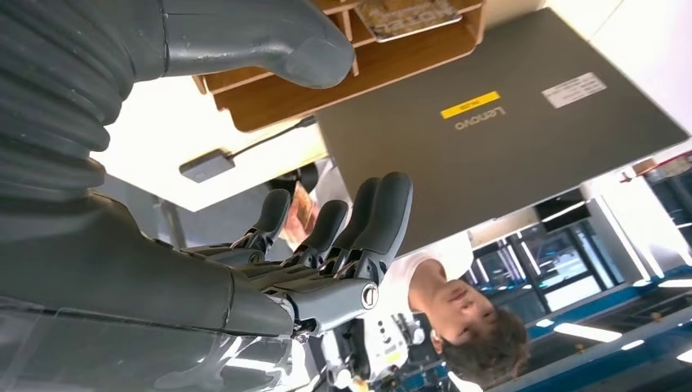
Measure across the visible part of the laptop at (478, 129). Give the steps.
Real size ≈ 35.1 cm
Edges: (346, 185), (619, 71)
Size in the image = √((619 − 346)² + (185 − 71)²) = 296 px
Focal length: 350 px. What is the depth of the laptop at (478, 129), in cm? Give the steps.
Depth = focal length × real size / size in the image = 350 × 35.1 / 296 = 41.5 cm
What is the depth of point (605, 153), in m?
0.371
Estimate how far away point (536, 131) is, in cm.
39.5
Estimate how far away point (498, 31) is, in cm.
47.5
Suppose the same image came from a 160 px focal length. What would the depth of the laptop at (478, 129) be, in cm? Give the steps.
Depth = focal length × real size / size in the image = 160 × 35.1 / 296 = 19.0 cm
